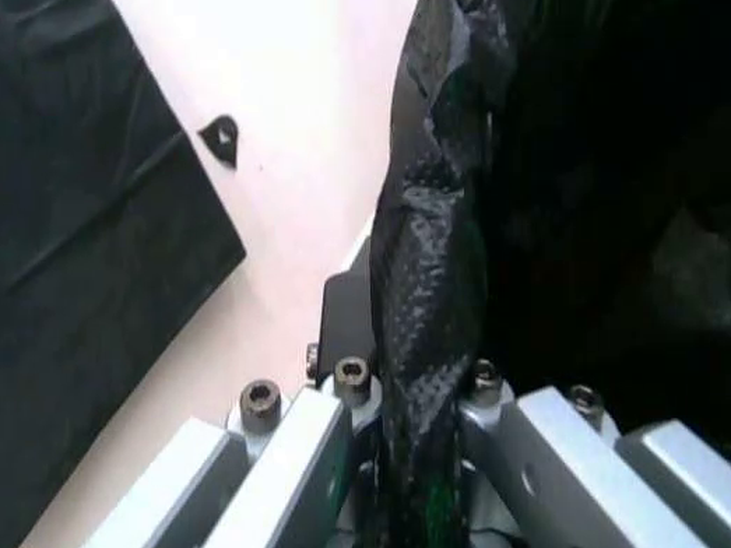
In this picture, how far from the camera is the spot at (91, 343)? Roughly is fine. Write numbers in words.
Fifteen inches.
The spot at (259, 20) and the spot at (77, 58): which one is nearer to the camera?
The spot at (77, 58).
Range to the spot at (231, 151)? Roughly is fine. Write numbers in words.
Twenty-one inches.
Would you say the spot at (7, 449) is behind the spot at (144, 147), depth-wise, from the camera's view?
No.
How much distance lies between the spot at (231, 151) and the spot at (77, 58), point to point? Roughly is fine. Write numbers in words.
Seven inches.
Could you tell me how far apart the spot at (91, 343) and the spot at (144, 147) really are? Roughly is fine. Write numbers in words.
Six inches.
